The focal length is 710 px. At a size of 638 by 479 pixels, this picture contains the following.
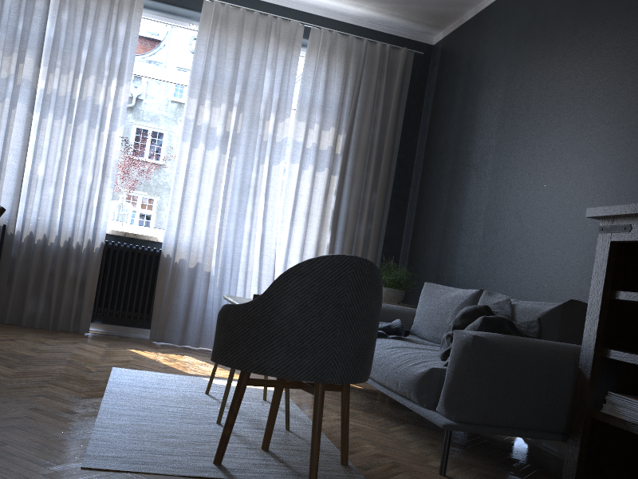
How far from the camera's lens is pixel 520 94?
4.64 meters

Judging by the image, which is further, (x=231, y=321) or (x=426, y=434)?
(x=426, y=434)

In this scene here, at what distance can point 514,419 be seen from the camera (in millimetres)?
2821

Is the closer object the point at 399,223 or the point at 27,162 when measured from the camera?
the point at 27,162

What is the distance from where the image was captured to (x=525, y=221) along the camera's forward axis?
169 inches

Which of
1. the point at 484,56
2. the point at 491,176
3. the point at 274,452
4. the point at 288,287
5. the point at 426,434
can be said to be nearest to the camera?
the point at 288,287

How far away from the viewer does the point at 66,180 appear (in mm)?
5493

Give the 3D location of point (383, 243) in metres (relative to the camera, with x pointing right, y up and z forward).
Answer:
(0.56, -0.03, 6.14)

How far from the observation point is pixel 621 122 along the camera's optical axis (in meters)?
3.53

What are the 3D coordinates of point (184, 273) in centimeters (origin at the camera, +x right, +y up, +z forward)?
(-108, -27, 572)

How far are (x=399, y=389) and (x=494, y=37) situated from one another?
306cm

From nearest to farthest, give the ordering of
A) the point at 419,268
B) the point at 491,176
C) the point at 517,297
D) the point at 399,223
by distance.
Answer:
the point at 517,297, the point at 491,176, the point at 419,268, the point at 399,223

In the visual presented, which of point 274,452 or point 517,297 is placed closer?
point 274,452

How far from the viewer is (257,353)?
2438 millimetres

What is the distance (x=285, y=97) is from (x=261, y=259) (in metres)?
1.35

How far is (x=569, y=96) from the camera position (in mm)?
4042

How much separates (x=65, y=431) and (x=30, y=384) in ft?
2.81

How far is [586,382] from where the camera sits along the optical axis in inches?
108

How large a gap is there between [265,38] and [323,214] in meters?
1.51

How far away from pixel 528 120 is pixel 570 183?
0.74m

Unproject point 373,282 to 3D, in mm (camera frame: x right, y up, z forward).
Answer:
(195, -152, 2511)

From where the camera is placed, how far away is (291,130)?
20.8 ft

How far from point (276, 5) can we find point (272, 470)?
15.0 feet
